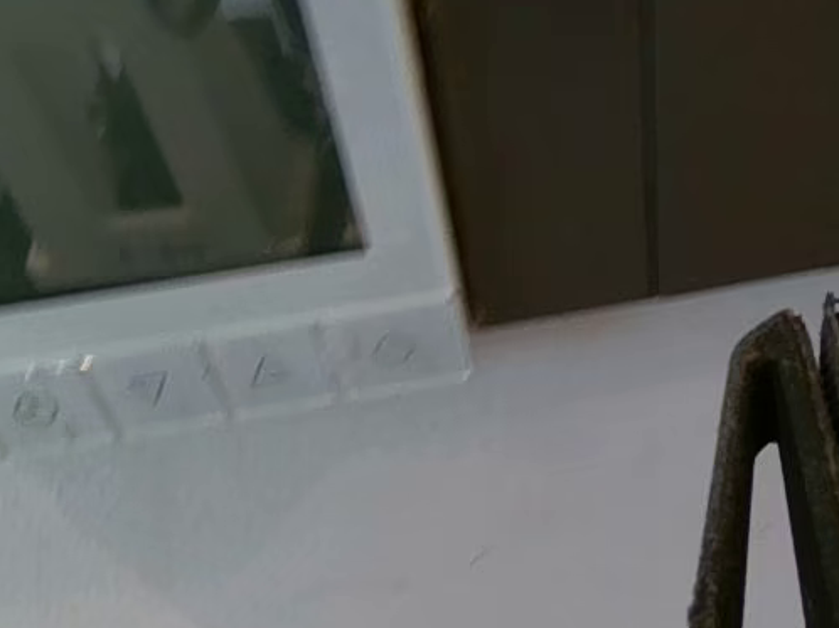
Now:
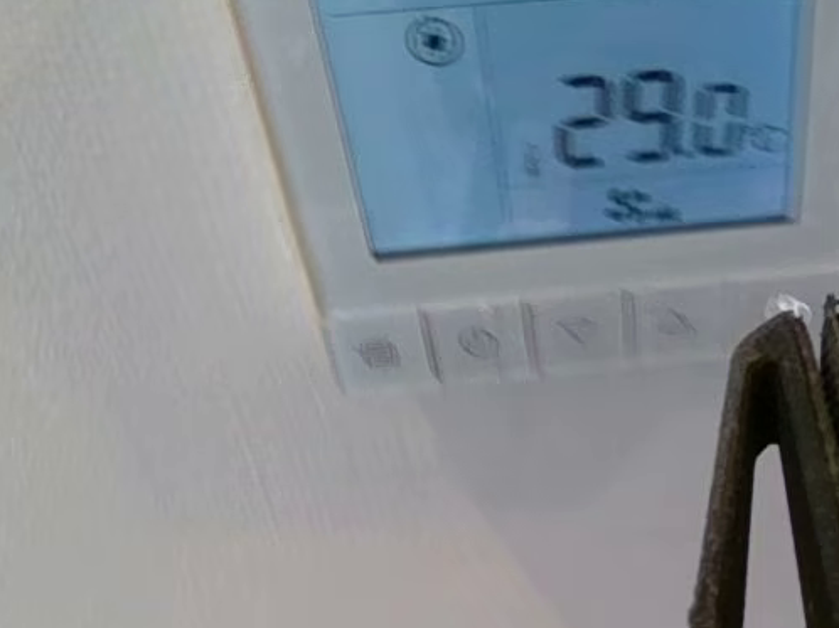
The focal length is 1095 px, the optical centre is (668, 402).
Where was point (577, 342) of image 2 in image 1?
[155, 401]
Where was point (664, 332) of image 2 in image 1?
[258, 381]
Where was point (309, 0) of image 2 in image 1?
out of view
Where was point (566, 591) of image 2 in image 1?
out of view
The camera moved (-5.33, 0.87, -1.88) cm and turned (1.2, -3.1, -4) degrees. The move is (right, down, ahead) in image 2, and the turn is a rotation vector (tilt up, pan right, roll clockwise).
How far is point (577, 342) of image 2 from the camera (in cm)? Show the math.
In image 1: (155, 401)
Lens distortion: small
With the camera's turn undone = (155, 401) rotated by (-1.2, 3.1, 4) degrees = (226, 391)
Disparity in x = 226 - 577 = -351 px
Pixels from centre = 226 - 668 = -442 px
Depth = (focal length * move right - pixels from centre * move ahead) / disparity = (1095 * (-5.33) - (-442) * (-1.88)) / (-351) = (-5836.35 - 830.96) / (-351) = -6667.31 / (-351) = 19.0 cm
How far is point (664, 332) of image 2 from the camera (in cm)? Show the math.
In image 1: (258, 381)
Lens distortion: small
With the camera's turn undone = (258, 381) rotated by (-1.2, 3.1, 4) degrees = (326, 378)
Disparity in x = 326 - 664 = -338 px
Pixels from centre = 326 - 668 = -342 px
Depth = (focal length * move right - pixels from centre * move ahead) / disparity = (1095 * (-5.33) - (-342) * (-1.88)) / (-338) = (-5836.35 - 642.96) / (-338) = -6479.31 / (-338) = 19.2 cm
